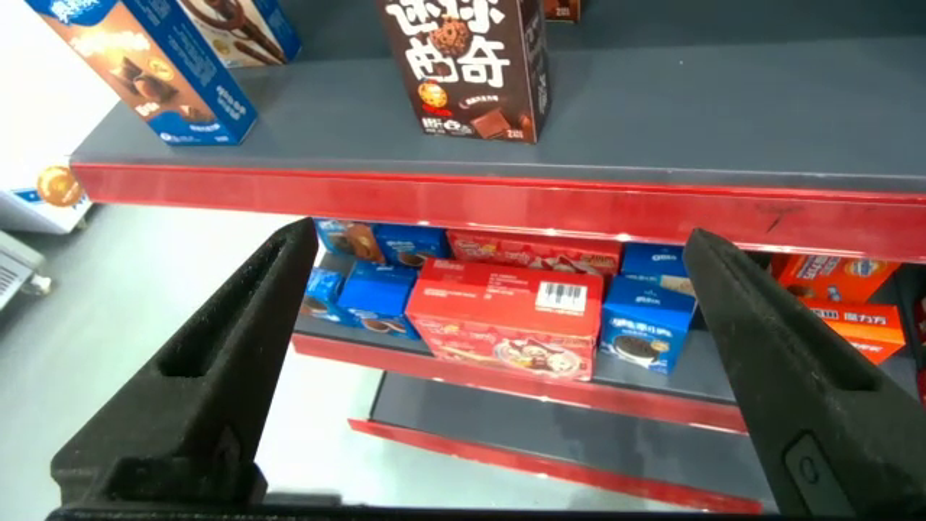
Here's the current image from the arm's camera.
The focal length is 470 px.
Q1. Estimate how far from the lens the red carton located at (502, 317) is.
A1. 57.6 centimetres

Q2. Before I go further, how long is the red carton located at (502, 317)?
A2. 23.9 centimetres

